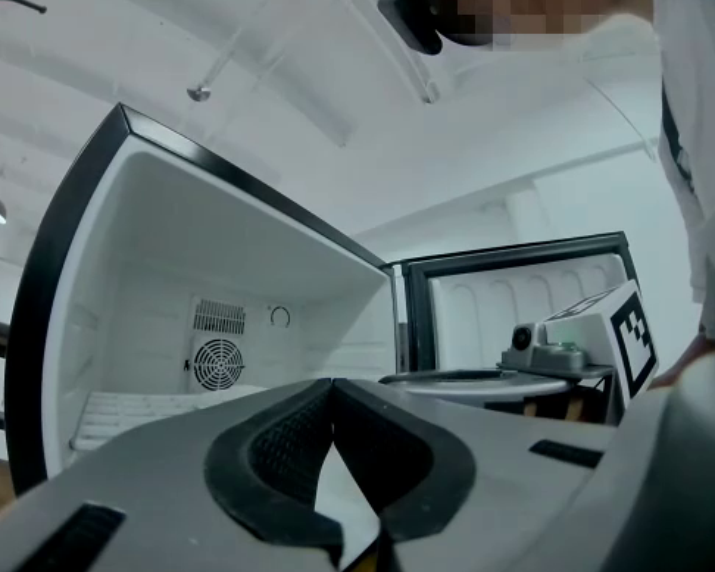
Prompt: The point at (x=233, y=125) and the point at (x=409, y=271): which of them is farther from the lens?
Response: The point at (x=233, y=125)

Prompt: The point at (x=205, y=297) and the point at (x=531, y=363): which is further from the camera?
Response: The point at (x=205, y=297)

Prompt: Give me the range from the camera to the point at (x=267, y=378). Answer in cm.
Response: 37.5 centimetres

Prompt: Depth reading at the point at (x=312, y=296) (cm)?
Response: 42.1 centimetres

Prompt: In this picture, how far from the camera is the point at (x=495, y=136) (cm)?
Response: 184.5 centimetres

